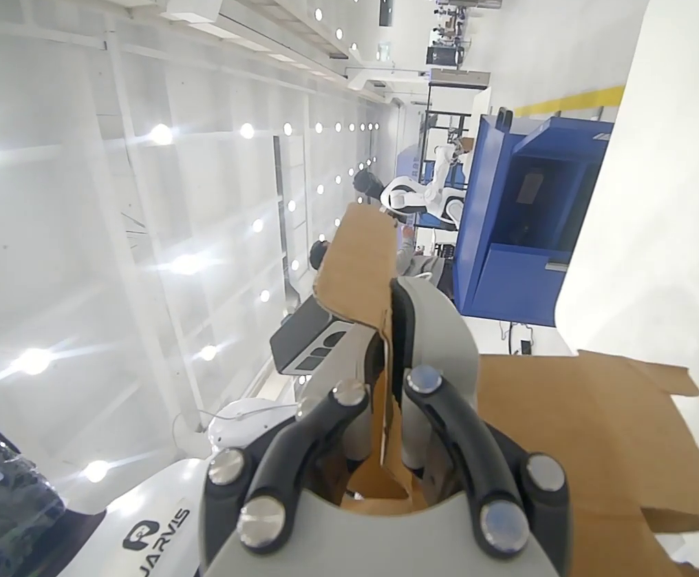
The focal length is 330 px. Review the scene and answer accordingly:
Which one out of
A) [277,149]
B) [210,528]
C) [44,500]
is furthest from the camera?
[277,149]

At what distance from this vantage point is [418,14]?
20.437ft

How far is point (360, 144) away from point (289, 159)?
1.771 m

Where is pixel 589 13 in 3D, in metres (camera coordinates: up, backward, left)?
(1.946, -2.106, -1.683)

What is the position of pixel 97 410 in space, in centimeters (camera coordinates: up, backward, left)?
(-135.8, -369.5, 282.9)

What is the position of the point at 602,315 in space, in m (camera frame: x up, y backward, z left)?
(-0.042, -0.496, -0.413)

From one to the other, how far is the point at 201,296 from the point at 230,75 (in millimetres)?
3482

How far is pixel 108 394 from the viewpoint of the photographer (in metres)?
3.810

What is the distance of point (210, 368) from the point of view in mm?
5092

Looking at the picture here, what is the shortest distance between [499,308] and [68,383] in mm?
4292

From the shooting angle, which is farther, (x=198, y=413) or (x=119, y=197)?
(x=198, y=413)

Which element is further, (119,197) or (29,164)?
(119,197)

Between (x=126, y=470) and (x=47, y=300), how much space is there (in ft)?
7.331

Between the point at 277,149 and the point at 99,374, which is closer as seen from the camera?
the point at 99,374

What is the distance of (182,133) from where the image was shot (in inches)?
180.64

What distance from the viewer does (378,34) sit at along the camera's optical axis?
671.2 cm

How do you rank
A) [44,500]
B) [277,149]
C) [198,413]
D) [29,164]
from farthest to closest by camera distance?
[277,149] > [198,413] > [29,164] > [44,500]

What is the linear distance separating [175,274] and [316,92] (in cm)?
493.3

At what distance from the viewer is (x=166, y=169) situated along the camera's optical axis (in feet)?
14.439

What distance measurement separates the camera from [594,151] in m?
0.732

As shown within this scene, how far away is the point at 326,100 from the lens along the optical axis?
282.82 inches

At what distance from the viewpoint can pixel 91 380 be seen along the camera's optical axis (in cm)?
366.2

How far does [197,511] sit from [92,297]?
4.233m
